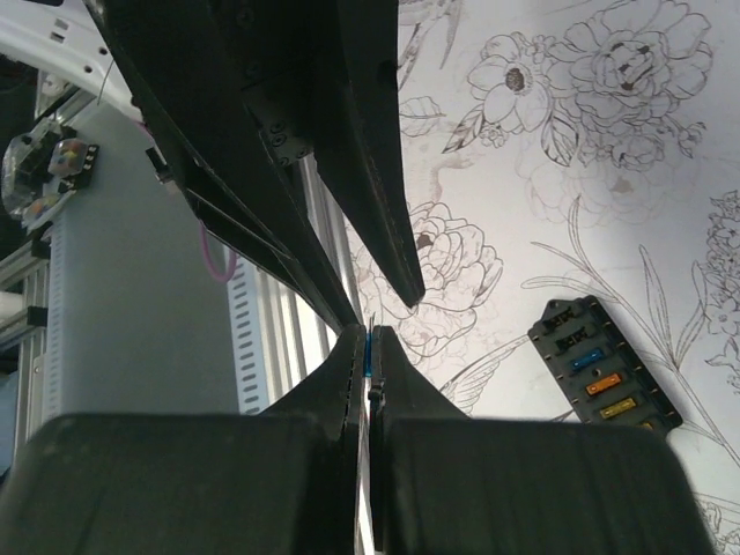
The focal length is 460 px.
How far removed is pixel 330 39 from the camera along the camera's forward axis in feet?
0.413

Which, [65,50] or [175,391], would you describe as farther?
[175,391]

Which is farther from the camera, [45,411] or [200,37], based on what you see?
[45,411]

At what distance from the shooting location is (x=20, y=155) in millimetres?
747

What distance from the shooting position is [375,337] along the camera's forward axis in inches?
4.99

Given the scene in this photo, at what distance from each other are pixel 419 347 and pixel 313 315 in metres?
0.115

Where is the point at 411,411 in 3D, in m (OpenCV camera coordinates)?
(0.006, 0.023, 0.079)

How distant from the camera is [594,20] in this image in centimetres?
35.2

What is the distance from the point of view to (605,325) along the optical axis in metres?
0.294

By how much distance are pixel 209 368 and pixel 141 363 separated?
0.125 meters

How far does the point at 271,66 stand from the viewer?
0.461 ft

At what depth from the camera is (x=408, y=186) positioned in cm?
41.2

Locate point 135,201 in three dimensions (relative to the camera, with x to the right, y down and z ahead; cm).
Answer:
(-33.3, -11.0, 63.2)

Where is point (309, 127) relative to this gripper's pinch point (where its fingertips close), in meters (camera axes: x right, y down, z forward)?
(-0.019, -0.076, 0.023)

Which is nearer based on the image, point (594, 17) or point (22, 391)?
point (594, 17)

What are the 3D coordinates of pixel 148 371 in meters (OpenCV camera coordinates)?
(-0.273, 0.111, 0.546)

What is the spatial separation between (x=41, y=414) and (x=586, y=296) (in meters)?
0.739

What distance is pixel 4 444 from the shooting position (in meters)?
0.692

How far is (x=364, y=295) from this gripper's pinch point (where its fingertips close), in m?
0.265

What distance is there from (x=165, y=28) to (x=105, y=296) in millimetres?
624

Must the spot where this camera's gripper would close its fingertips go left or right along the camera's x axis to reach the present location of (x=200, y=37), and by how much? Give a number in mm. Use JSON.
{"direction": "left", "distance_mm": 34}

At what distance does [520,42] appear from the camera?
1.251ft

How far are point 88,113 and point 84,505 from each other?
35.97 inches

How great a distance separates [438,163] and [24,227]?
2.454 feet

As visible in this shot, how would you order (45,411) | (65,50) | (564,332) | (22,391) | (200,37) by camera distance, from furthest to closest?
(22,391), (45,411), (65,50), (564,332), (200,37)

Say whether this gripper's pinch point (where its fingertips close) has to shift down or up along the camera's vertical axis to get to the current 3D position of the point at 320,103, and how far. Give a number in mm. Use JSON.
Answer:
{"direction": "up", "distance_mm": 77}

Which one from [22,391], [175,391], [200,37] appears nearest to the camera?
[200,37]
